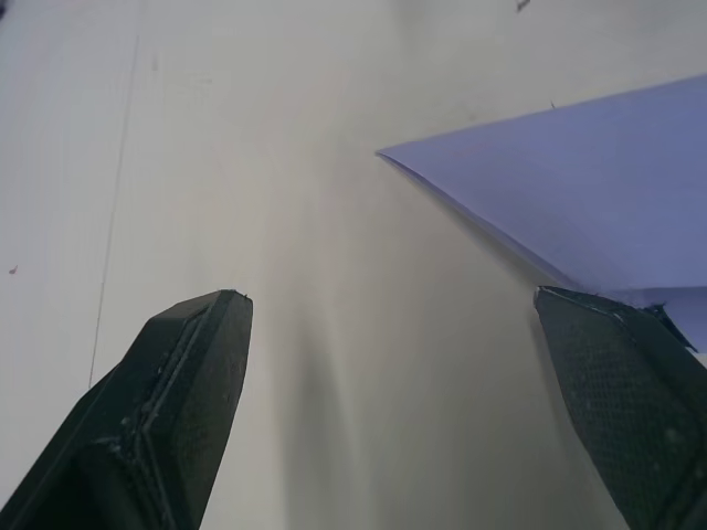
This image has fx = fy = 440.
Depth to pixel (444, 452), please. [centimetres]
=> 11.8 centimetres
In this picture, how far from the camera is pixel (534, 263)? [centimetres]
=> 12.0 centimetres
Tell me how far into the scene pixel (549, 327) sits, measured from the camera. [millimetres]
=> 93 millimetres
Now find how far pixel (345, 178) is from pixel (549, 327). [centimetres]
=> 10.2 centimetres
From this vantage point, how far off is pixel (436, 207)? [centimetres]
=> 14.7 centimetres
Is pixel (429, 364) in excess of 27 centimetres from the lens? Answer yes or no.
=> no
